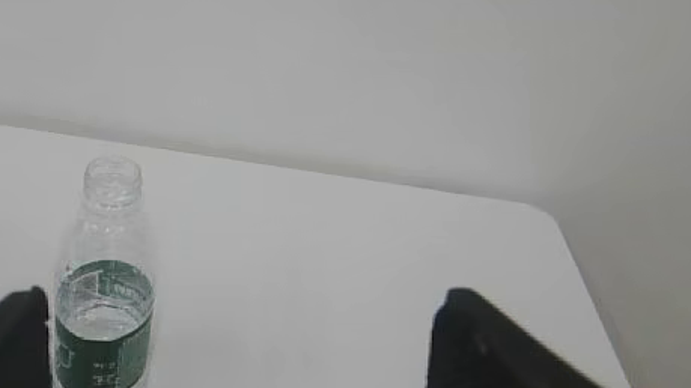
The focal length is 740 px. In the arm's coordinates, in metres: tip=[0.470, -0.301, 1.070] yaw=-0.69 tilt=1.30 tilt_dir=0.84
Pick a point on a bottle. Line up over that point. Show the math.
Bottle: at (106, 278)
Where the gripper would land: below the picture
Gap right in the picture ≈ -0.035 m
Gap up in the picture ≈ 0.193 m
Picture right, in the arm's axes = (cos(yaw), sin(yaw)) = (cos(-0.69), sin(-0.69)) = (0.771, -0.637)
Picture up, in the arm's axes = (-sin(yaw), cos(yaw)) = (0.637, 0.771)
Move = gap right × picture right + gap up × picture up = -0.035 × (0.771, -0.637) + 0.193 × (0.637, 0.771) = (0.096, 0.171) m
Target = tip + move = (0.470, -0.301) + (0.096, 0.171) = (0.566, -0.130) m
Distance to move = √(0.096² + 0.171²) = 0.196 m
Lined up before the move (within 0.02 m)? 0.196 ≥ 0.02, so no
